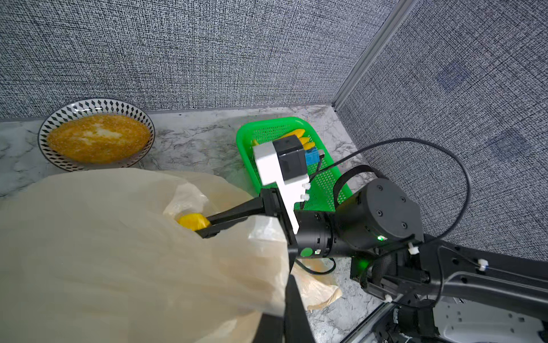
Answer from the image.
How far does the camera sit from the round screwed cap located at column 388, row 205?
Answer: 201 mm
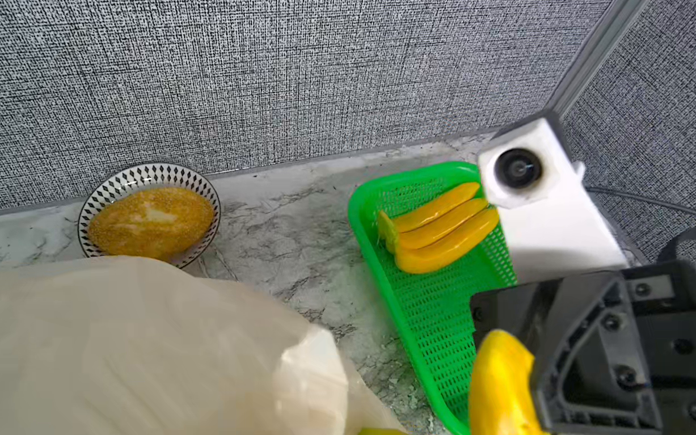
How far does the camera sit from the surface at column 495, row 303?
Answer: 196 mm
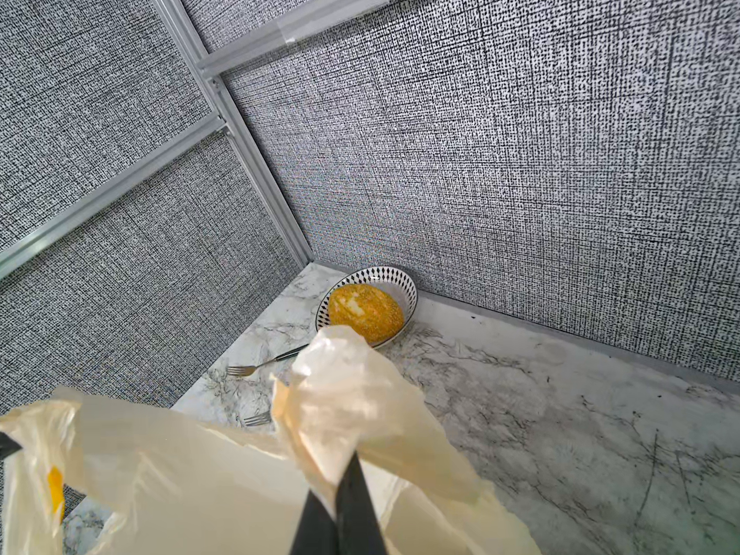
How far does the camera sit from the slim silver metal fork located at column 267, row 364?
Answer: 726 mm
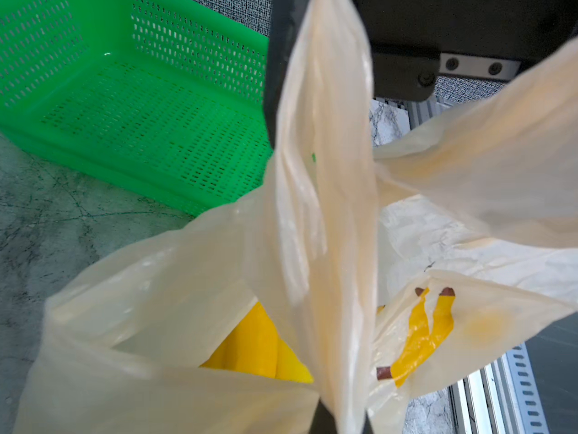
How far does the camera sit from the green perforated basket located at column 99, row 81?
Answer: 450 mm
